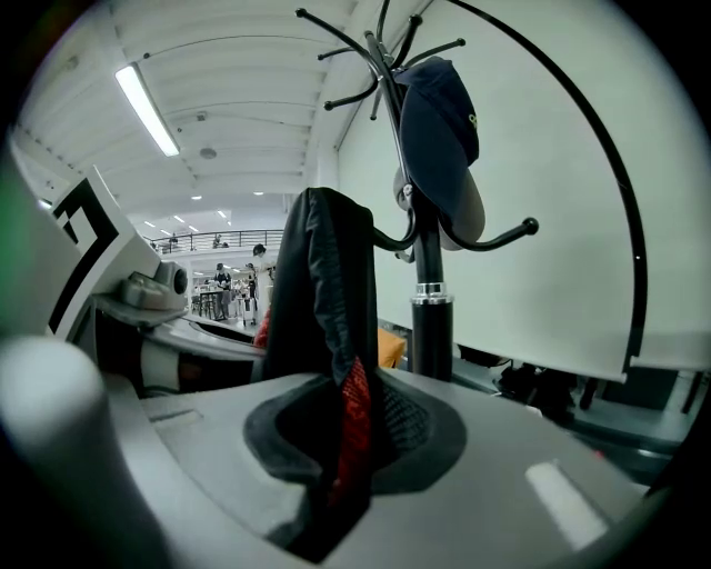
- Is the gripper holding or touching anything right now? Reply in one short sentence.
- It seems to be holding a piece of black fabric with a red part.
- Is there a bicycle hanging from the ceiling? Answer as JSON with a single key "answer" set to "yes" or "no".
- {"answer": "no"}
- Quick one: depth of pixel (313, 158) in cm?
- 192.1 centimetres
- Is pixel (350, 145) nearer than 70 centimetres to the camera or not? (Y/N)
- N
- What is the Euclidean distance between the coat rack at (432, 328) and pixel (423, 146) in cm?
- 18.2 centimetres
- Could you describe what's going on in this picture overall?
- This is a fisheye view inside a large, bright room with a white ceiling, seen from a gripper with black fabric in front of it. A black stand with curved hooks rises nearby with caps hanging on it, next to a big pale panel. In the background there are a few people and a railing on an upper level.
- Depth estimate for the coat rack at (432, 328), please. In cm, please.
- 17.2 centimetres
